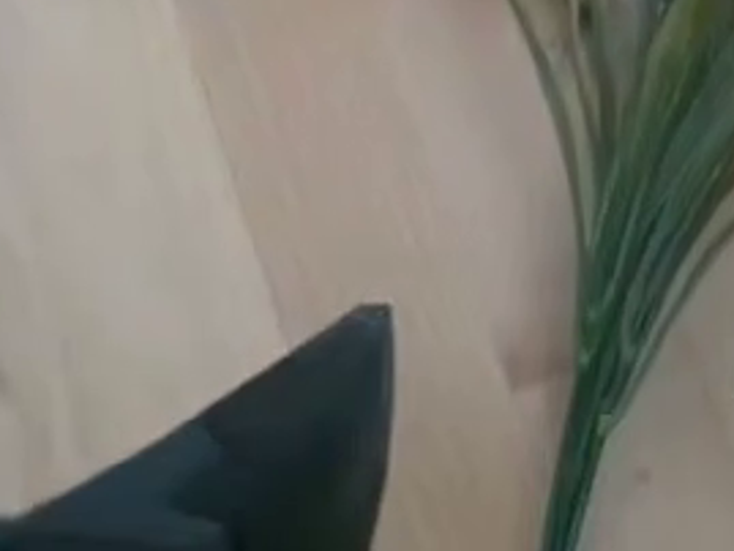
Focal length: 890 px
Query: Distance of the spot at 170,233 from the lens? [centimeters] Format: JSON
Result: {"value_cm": 21.5}
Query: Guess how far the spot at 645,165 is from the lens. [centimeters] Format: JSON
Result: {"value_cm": 20.2}
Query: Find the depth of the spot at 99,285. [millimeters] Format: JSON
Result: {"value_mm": 213}
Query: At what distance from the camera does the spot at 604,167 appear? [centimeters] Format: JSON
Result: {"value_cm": 21.3}
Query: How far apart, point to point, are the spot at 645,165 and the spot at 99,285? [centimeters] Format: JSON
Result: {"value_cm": 13.1}
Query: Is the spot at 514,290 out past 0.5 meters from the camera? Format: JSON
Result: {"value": false}
